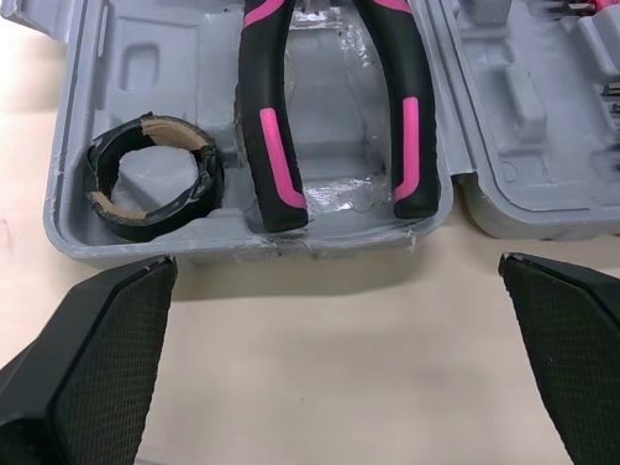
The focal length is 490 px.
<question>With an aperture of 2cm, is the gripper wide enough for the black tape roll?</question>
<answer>Nope.</answer>
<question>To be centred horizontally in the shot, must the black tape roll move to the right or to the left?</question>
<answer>Right.</answer>
